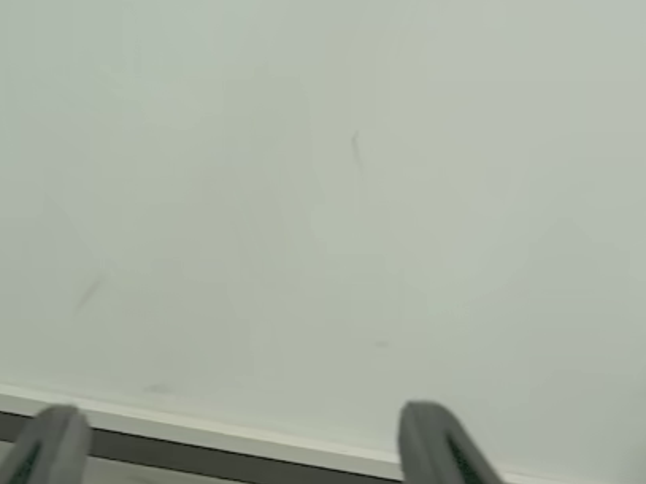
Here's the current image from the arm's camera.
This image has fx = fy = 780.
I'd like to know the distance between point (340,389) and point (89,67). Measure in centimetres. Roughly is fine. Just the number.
38
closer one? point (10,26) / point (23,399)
point (10,26)
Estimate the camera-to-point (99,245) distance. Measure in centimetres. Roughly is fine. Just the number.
68
